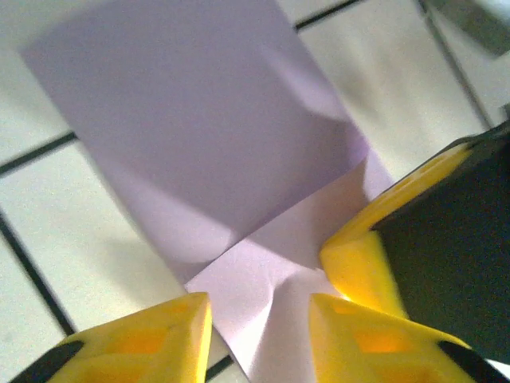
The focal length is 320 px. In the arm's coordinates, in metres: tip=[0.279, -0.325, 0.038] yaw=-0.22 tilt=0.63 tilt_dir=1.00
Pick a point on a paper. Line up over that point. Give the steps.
Paper: pixel (199, 103)
Where the gripper would land: (239, 291)
Gap right in the picture ≈ -0.017 m
Gap up in the picture ≈ 0.073 m
Picture right, in the arm's axes = (cos(yaw), sin(yaw)) = (cos(-0.22), sin(-0.22)) = (0.976, -0.218)
Picture up, in the arm's axes = (-sin(yaw), cos(yaw)) = (0.218, 0.976)
Move = gap right × picture right + gap up × picture up = -0.017 × (0.976, -0.218) + 0.073 × (0.218, 0.976) = (-0.001, 0.075) m
Target = tip + move = (0.279, -0.325) + (-0.001, 0.075) = (0.278, -0.250) m
Distance to move = √((-0.001)² + 0.075²) = 0.075 m
Already lined up (within 0.02 m)? 0.075 ≥ 0.02, so no
